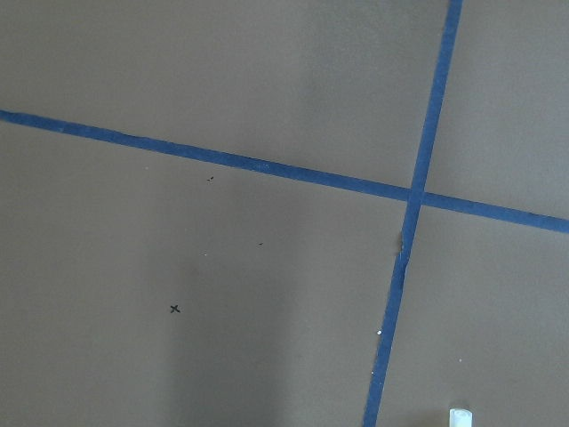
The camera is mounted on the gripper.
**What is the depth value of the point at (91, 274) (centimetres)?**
32.5 centimetres

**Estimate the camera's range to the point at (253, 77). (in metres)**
0.321 metres

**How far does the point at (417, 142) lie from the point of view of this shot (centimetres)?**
31.3 centimetres

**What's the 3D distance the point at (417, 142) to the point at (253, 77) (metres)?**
0.136 metres

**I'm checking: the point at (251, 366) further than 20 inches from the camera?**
No

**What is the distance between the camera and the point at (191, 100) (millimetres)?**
323 millimetres

